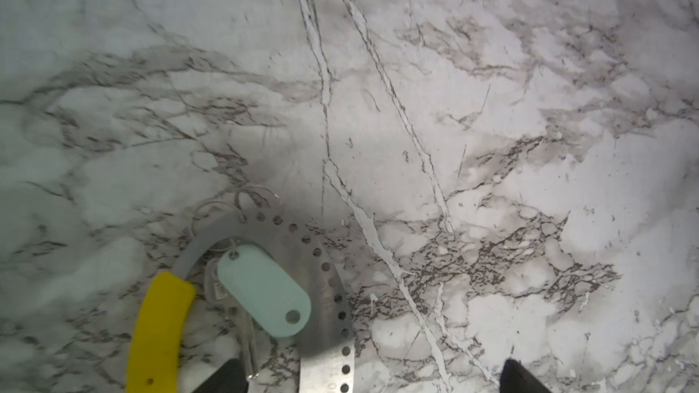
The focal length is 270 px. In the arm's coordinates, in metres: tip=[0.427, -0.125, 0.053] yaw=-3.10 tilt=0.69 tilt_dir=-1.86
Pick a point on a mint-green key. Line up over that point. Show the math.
Mint-green key: pixel (263, 291)
Where the gripper would land: (342, 344)
Error right in the picture ≈ -0.039 m
Error up in the picture ≈ 0.025 m
Picture right, in the arm's axes = (cos(yaw), sin(yaw)) = (cos(-3.10), sin(-3.10)) = (-0.999, -0.042)
Picture up, in the arm's axes = (-sin(yaw), cos(yaw)) = (0.042, -0.999)
Move = error right × picture right + error up × picture up = -0.039 × (-0.999, -0.042) + 0.025 × (0.042, -0.999) = (0.040, -0.023) m
New position = tip + move = (0.427, -0.125) + (0.040, -0.023) = (0.467, -0.148) m
Length of the move = √(0.040² + (-0.023)²) = 0.046 m
Lined up before the move (within 0.02 m)? 0.046 ≥ 0.02, so no
